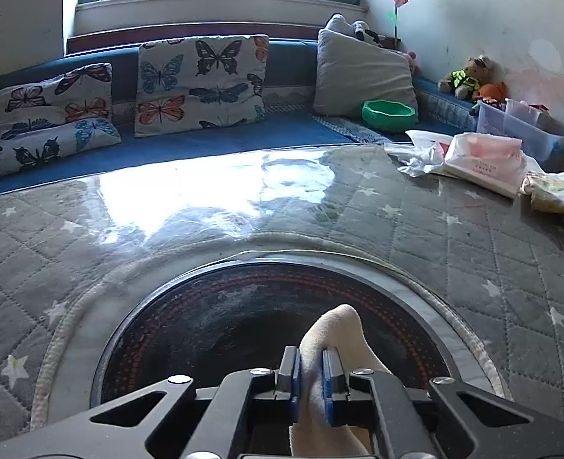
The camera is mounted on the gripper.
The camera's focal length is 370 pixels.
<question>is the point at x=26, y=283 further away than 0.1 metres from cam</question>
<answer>Yes.</answer>
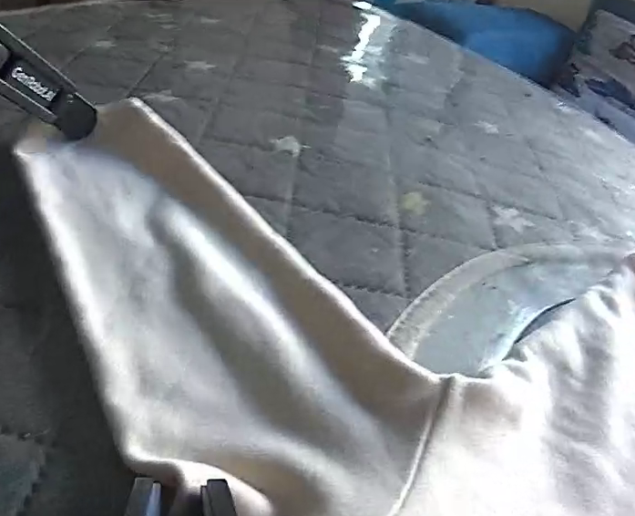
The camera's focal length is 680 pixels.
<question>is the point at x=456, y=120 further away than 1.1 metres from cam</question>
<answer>No.</answer>
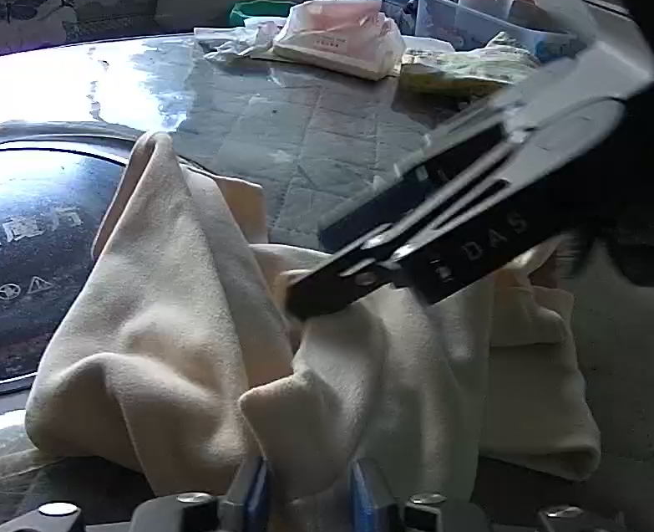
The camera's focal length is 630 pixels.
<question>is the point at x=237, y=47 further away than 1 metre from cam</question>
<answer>No.</answer>
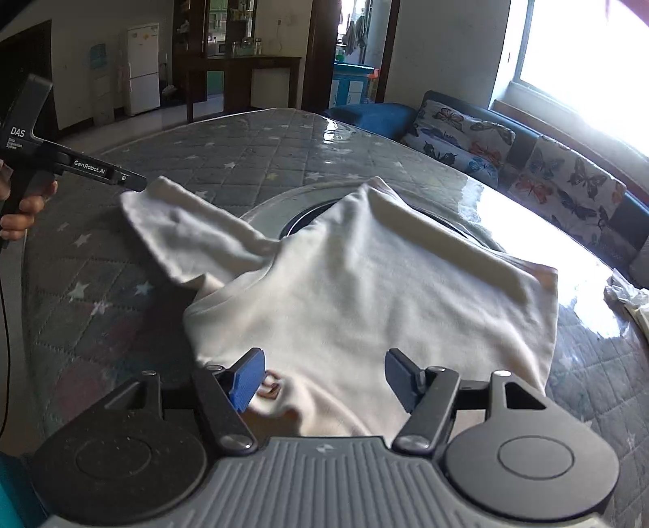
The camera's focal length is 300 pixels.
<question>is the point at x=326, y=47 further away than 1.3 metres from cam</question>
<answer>Yes.</answer>
